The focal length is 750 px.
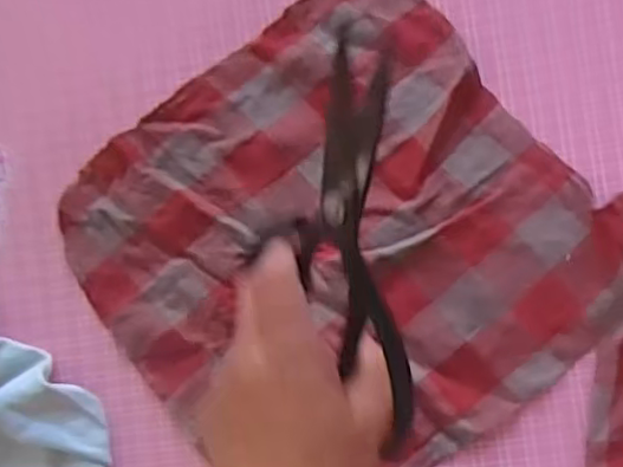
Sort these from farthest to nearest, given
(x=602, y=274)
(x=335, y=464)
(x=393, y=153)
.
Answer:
(x=393, y=153), (x=602, y=274), (x=335, y=464)

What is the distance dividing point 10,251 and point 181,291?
122 mm

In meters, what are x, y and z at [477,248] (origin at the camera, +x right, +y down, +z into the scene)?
(0.098, 0.009, 0.435)

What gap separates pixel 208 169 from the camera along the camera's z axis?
47.3cm

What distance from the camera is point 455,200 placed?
443mm

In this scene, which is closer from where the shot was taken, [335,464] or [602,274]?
[335,464]

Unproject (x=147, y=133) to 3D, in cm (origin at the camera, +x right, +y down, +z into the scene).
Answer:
(-10.1, -6.2, 48.3)

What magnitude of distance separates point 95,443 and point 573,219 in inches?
12.53

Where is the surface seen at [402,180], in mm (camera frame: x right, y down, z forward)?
(55, -32, 448)

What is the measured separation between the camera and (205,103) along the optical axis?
0.480m

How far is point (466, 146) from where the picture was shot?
0.444 meters

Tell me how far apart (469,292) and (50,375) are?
0.262m

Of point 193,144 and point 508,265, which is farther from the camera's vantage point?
point 193,144

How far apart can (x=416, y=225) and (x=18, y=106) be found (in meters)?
0.271

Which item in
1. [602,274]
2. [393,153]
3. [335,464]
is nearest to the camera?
[335,464]

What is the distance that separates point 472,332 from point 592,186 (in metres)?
0.111

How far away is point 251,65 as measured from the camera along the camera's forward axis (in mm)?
477

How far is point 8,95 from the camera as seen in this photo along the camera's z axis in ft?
1.691

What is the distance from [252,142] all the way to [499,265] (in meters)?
0.168

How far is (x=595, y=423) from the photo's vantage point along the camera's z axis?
40.9 centimetres

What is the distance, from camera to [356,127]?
0.291 meters

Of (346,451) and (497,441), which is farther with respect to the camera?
(497,441)

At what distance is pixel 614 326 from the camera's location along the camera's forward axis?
41.6 centimetres
